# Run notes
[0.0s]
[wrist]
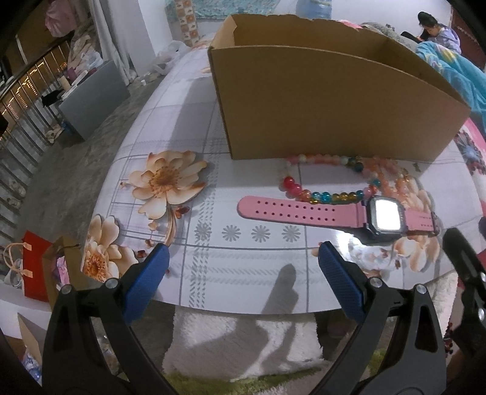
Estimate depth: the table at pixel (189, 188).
about 173 millimetres

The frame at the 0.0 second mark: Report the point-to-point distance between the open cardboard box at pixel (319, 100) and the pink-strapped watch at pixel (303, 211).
about 90 millimetres

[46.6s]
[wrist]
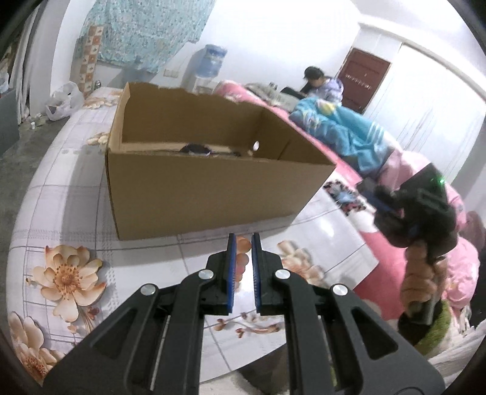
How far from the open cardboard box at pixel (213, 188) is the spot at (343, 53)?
about 3488 millimetres

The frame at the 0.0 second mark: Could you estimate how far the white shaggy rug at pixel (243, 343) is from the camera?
about 136 millimetres

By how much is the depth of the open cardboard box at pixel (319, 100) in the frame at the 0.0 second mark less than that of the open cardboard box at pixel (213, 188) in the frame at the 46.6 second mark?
54 millimetres

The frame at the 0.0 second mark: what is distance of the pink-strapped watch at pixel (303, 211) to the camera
about 152 millimetres

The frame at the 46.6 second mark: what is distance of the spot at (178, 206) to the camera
about 169 millimetres

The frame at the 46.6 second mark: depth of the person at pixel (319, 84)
about 1588 millimetres

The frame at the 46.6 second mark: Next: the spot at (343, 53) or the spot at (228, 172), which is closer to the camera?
the spot at (228, 172)

